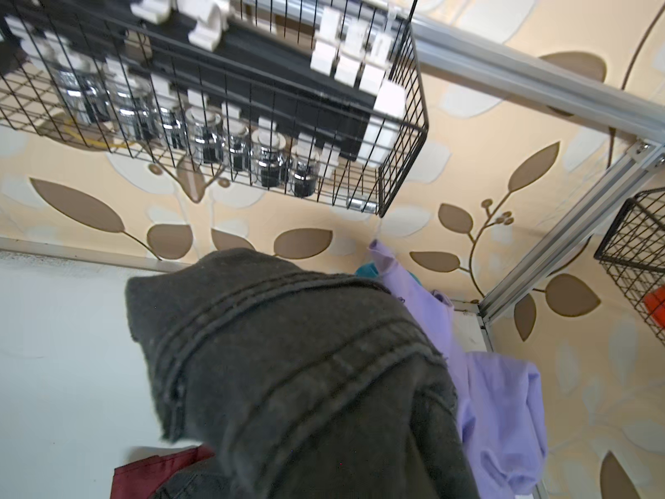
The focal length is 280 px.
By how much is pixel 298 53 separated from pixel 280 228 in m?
0.343

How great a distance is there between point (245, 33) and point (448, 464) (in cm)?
19.3

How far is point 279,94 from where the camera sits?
165 millimetres

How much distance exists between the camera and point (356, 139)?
174 millimetres

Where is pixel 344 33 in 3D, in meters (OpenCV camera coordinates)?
(0.008, -0.118, 0.161)

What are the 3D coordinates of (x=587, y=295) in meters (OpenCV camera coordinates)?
(0.407, 0.069, 0.404)

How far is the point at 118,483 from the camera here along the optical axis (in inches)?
12.94

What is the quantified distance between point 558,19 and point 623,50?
0.090m

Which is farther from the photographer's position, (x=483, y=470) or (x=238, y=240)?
(x=238, y=240)

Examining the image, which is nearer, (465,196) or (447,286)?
(465,196)

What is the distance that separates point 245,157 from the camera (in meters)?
0.206

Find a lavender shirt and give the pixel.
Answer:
(500, 411)

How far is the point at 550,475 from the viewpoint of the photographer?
1.409ft

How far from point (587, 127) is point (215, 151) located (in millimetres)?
437

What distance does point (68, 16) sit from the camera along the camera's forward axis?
0.165 meters

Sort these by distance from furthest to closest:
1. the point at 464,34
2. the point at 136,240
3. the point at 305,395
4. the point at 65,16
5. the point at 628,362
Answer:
the point at 136,240
the point at 628,362
the point at 464,34
the point at 65,16
the point at 305,395

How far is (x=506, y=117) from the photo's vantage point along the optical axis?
12.69 inches

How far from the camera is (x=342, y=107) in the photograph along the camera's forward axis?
0.162m
